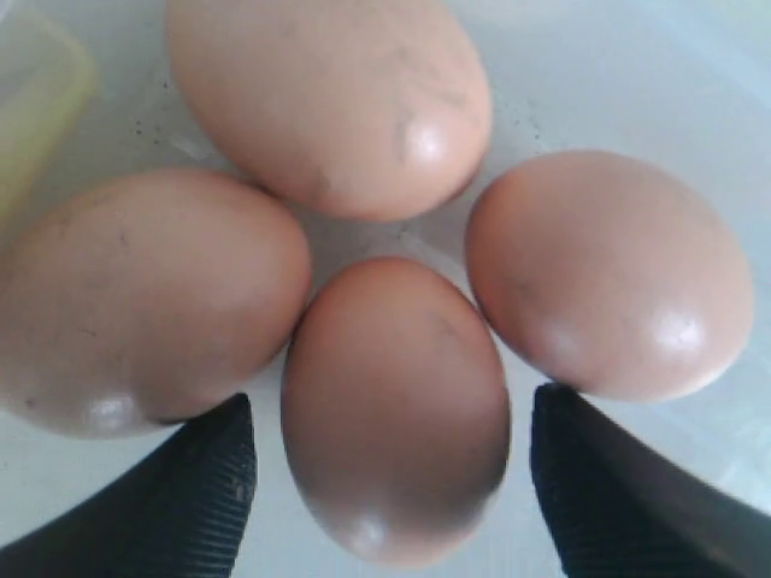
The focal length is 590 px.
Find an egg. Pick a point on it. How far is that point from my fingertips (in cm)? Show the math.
Where the fingertips would meet: pixel (390, 431), depth ≈ 12.0 cm
Egg: pixel (611, 277), depth ≈ 10.0 cm
Forward = object depth - fingertip depth = 10.0 - 12.0 = -2.0 cm
Right of the fingertips ≈ 3.7 cm
Down from the fingertips ≈ -3.2 cm
Distance = √(forward² + right² + down²) = √((-2.0)² + 3.7² + (-3.2)²) = 5.3 cm
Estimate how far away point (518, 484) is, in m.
0.156
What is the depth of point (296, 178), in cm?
10.2
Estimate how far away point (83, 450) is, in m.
0.139
